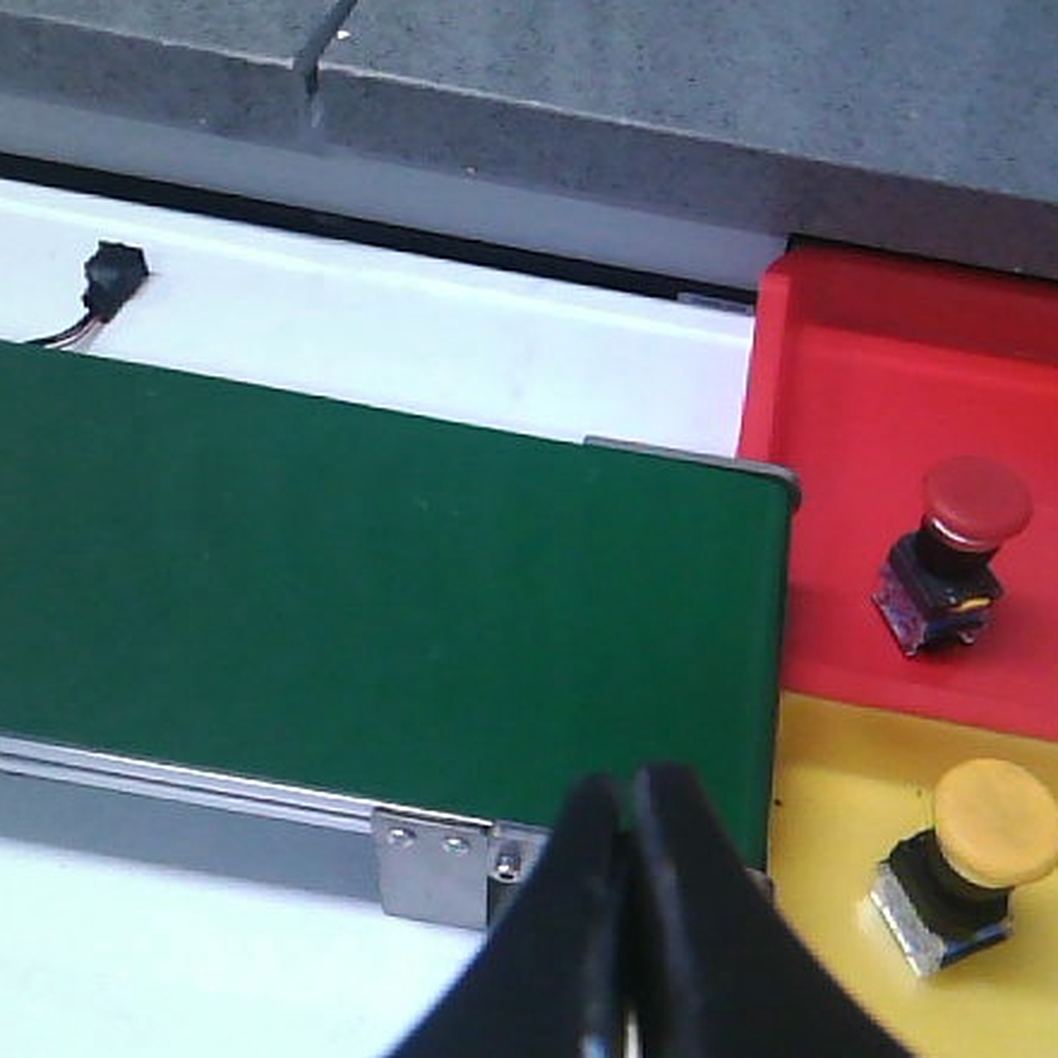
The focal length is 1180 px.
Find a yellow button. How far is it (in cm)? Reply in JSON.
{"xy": [1001, 831], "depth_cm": 33.4}
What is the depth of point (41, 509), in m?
0.380
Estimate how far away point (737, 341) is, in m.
0.569
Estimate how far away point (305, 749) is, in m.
0.336
